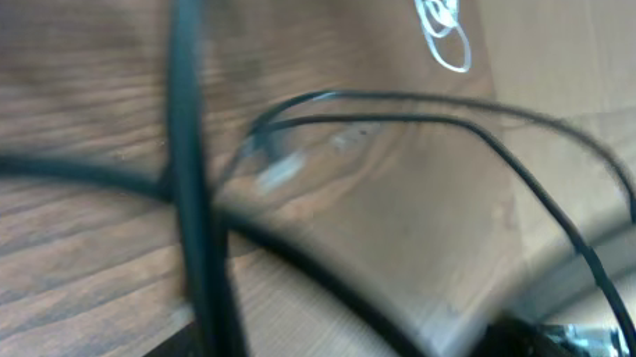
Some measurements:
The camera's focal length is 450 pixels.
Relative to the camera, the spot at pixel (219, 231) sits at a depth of 25.7 centimetres.
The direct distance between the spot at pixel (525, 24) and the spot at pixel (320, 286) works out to 62.4 centimetres.
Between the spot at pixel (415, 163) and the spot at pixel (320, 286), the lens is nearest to the spot at pixel (320, 286).
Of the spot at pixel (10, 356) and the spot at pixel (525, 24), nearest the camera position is the spot at pixel (10, 356).
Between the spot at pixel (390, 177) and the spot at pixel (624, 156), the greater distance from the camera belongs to the spot at pixel (624, 156).
